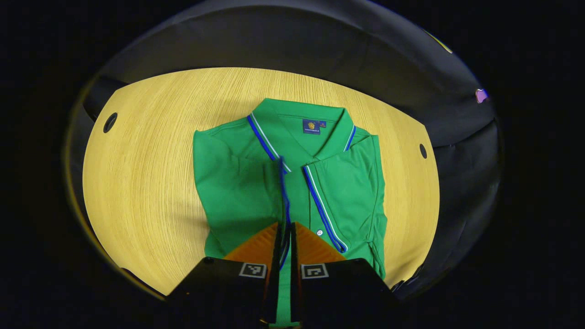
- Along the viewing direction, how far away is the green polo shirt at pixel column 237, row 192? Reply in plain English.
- The camera is separated from the green polo shirt at pixel column 237, row 192 by 15.7cm.
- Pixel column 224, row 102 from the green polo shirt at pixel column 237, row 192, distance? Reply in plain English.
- Going straight from pixel column 224, row 102 to the green polo shirt at pixel column 237, row 192 covers 14.9cm.
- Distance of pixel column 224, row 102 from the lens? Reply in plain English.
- The distance from the camera to pixel column 224, row 102 comes out to 18.1cm.
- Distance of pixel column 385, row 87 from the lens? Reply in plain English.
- Pixel column 385, row 87 appears at a camera distance of 24.0cm.
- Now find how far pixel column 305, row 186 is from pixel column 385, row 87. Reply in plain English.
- As the crow flies, pixel column 385, row 87 to pixel column 305, row 186 is 32.0cm.
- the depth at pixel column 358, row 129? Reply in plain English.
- Pixel column 358, row 129 is at a depth of 22.8cm.
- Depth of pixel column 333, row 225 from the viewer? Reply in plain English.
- From where the picture was taken, pixel column 333, row 225 is about 17.3cm away.
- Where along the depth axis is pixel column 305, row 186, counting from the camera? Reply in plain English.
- The distance from the camera to pixel column 305, row 186 comes out to 18.1cm.
